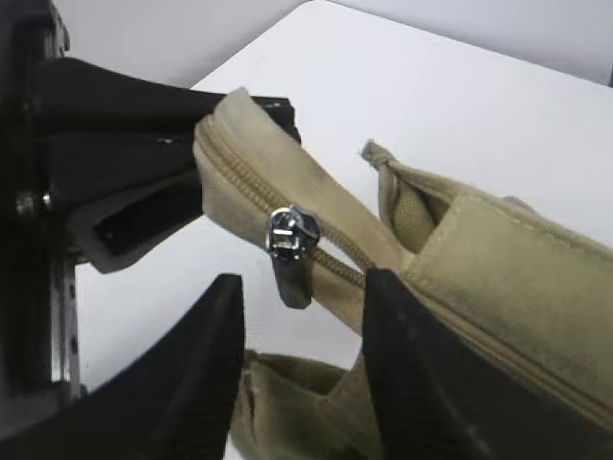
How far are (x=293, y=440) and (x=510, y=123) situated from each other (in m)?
0.344

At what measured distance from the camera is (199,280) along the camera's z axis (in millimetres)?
386

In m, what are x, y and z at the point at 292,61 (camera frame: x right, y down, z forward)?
(-0.018, -0.167, 0.523)

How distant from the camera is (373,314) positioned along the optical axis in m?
0.107

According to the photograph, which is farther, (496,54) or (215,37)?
(215,37)

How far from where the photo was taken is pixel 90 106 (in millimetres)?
132

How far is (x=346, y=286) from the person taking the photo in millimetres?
128

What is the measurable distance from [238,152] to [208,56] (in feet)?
1.694

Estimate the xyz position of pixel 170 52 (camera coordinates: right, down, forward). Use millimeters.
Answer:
(-167, -194, 573)

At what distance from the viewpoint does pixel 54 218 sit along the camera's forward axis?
126mm

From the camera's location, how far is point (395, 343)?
90mm

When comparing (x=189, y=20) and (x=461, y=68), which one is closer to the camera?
(x=461, y=68)

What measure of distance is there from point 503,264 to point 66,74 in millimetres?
137

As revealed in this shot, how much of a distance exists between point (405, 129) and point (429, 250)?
0.293m

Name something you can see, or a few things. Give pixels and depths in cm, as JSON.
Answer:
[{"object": "zipper", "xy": [239, 177], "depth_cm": 12.8}]

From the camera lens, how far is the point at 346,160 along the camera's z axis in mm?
418

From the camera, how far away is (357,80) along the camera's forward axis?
1.560 feet

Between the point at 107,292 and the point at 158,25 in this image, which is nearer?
the point at 107,292
